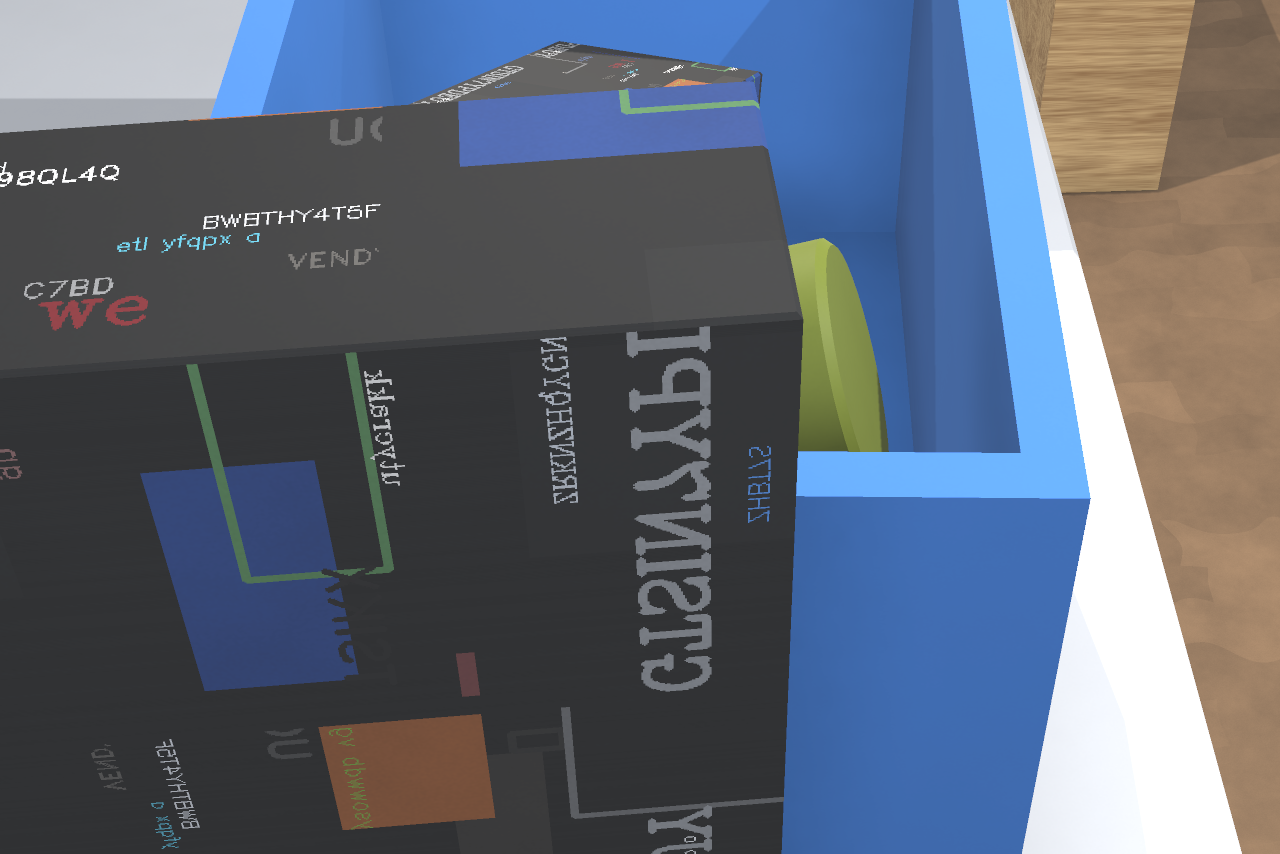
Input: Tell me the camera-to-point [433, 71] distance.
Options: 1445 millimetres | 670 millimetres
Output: 670 millimetres
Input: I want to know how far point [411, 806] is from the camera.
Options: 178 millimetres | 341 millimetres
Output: 341 millimetres
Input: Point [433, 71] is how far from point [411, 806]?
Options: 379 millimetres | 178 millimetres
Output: 379 millimetres
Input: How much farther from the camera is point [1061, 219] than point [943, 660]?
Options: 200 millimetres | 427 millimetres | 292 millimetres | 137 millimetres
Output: 292 millimetres
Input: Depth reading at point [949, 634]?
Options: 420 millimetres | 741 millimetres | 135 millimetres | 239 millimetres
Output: 420 millimetres
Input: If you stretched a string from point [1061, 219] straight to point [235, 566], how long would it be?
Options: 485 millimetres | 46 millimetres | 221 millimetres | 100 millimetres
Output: 485 millimetres
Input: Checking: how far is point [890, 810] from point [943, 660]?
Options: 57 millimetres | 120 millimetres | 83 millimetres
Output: 57 millimetres
